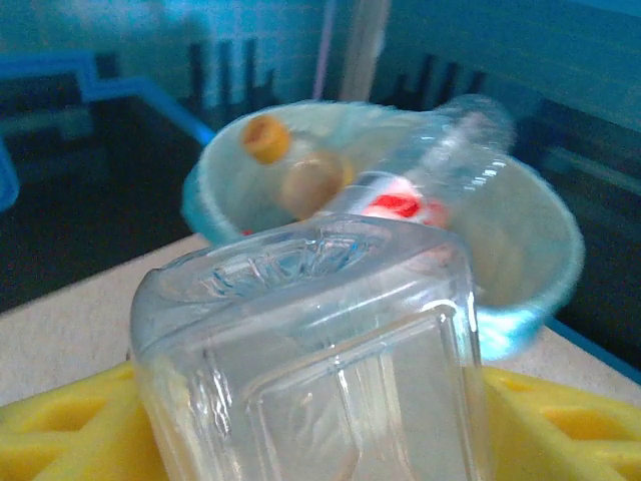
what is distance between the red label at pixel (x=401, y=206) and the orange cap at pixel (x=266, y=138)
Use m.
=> ~0.099 meters
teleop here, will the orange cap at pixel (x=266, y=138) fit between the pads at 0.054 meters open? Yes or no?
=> Yes
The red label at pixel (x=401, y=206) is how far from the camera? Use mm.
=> ~250 millimeters
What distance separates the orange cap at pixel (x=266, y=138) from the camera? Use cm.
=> ~25.8 centimeters
